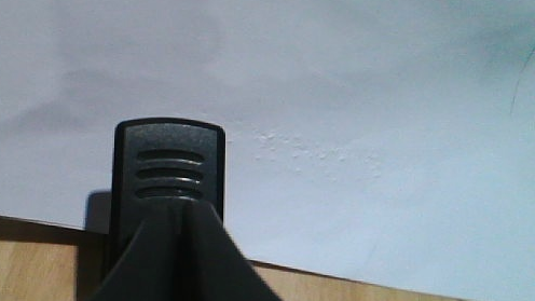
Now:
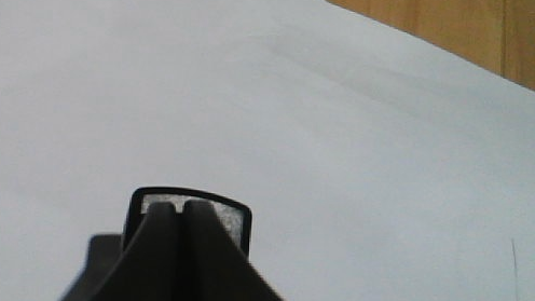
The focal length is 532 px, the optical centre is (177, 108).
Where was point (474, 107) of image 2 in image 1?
[412, 50]
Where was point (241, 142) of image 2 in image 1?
[211, 105]
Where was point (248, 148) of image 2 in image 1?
[218, 108]
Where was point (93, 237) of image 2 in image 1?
[88, 196]
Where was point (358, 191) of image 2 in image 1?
[319, 132]
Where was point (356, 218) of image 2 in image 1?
[319, 154]
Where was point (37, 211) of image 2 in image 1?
[41, 183]
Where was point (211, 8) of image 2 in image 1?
out of view
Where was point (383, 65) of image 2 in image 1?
[328, 25]
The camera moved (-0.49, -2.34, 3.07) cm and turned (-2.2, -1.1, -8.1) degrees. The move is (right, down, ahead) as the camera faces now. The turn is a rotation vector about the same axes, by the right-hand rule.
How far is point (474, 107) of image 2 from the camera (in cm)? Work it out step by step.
In image 1: (412, 50)
Lens distortion: small
With the camera's turn undone = (412, 50) rotated by (2.2, 1.1, 8.1) degrees = (433, 64)
Parallax in y = 64 − 107 = -43 px
Pixels from centre = 64 − 108 = -44 px
Depth = (focal length × move down − pixels from centre × move ahead) / parallax = (532 × (-2.34) − (-44) × 3.07) / (-43) = (-1244.88 − (-135.08)) / (-43) = -1109.8 / (-43) = 25.8 cm
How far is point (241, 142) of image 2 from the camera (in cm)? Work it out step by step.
In image 1: (211, 105)
Lens distortion: small
With the camera's turn undone = (211, 105) rotated by (2.2, 1.1, 8.1) degrees = (223, 90)
Parallax in y = 90 − 142 = -52 px
Pixels from centre = 90 − 108 = -18 px
Depth = (focal length × move down − pixels from centre × move ahead) / parallax = (532 × (-2.34) − (-18) × 3.07) / (-52) = (-1244.88 − (-55.26)) / (-52) = -1189.62 / (-52) = 22.9 cm
